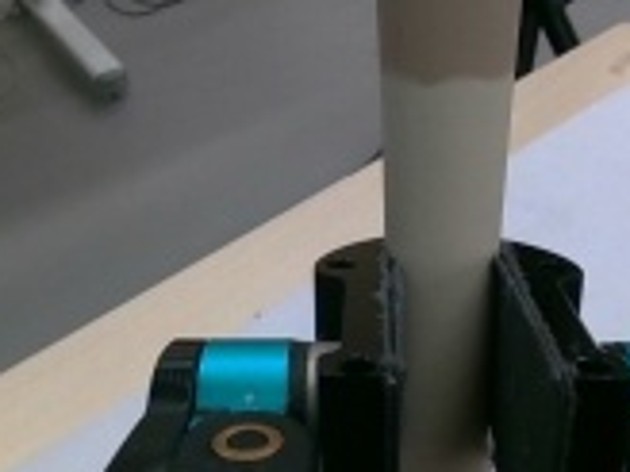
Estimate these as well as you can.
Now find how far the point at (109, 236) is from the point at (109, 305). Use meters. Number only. 0.165
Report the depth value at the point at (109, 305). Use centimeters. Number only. 137.3
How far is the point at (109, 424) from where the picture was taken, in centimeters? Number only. 42.8
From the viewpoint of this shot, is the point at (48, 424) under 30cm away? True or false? false
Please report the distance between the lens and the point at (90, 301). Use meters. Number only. 1.385
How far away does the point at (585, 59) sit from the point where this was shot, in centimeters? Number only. 70.0
